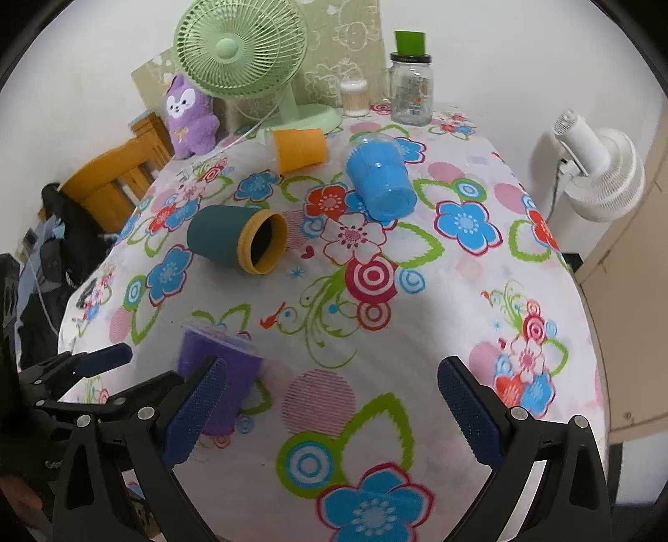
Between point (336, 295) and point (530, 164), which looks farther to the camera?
point (530, 164)

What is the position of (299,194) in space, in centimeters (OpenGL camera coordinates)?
(-4.3, 12.0, -32.3)

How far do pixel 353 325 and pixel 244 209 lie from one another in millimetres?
157

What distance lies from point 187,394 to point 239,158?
458 mm

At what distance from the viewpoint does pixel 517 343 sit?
179 millimetres

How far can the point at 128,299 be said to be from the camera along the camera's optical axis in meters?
0.28

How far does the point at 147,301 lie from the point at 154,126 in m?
0.50

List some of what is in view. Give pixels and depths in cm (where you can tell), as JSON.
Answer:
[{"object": "dark teal cup", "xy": [235, 238], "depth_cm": 22.1}, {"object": "glass jar", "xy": [411, 89]}, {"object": "white fan", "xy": [601, 171]}, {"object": "green fan", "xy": [246, 54]}, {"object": "purple plush", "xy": [190, 116], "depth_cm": 40.1}, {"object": "blue cup", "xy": [380, 181], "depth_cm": 23.8}]

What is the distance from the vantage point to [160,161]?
53.2 centimetres

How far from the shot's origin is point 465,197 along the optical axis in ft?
0.91

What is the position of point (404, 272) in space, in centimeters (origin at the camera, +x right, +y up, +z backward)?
(6.8, 1.2, -23.4)

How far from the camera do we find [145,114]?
0.42m

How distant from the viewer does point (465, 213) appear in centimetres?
26.3

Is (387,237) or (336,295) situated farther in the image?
(387,237)

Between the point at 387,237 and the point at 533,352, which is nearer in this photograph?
the point at 533,352

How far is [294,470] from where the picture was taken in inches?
6.26

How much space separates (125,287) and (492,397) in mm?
435

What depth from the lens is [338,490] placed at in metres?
0.15
